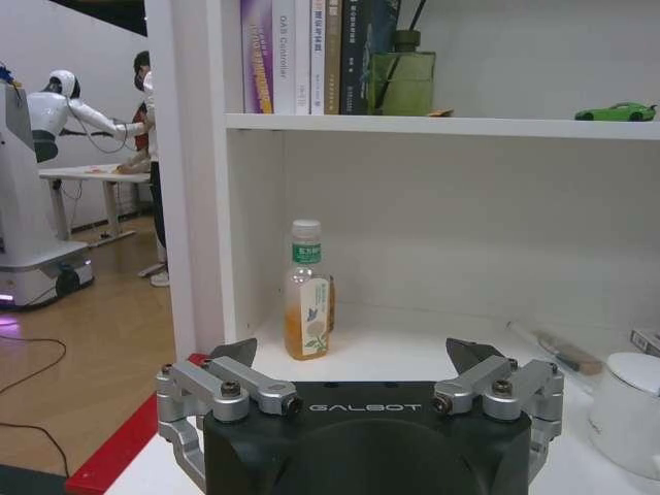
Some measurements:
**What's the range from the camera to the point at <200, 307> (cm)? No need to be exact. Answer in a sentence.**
The point at <200, 307> has a depth from the camera of 89cm.

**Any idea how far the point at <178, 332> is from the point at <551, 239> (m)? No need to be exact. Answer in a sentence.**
The vector from the point at <178, 332> to the point at <551, 239> has a length of 0.78m.

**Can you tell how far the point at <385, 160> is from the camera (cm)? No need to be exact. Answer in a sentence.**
Looking through the camera, the point at <385, 160> is about 72cm away.

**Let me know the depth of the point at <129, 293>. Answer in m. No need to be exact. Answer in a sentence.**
In camera coordinates, the point at <129, 293> has a depth of 2.74m.

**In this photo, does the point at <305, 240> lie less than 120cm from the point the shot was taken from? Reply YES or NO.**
YES

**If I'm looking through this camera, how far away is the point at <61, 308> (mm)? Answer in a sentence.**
The camera sees the point at <61, 308> at a depth of 2488mm.

